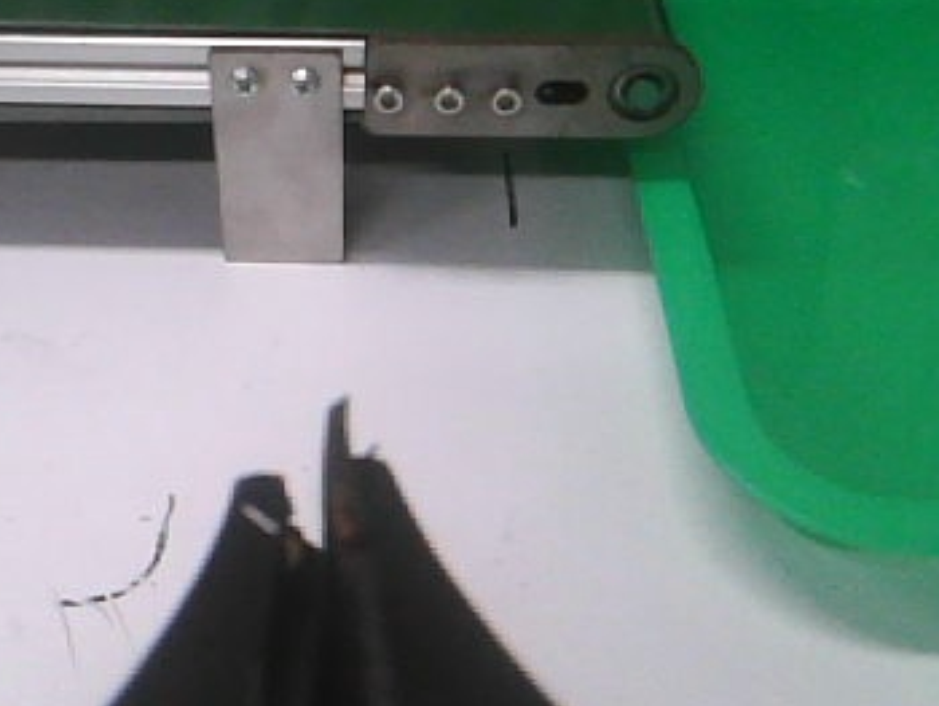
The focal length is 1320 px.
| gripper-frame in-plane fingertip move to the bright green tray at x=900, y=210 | 16.9 centimetres to the right / 6.3 centimetres down. |
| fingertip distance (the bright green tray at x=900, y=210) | 31.7 centimetres. |
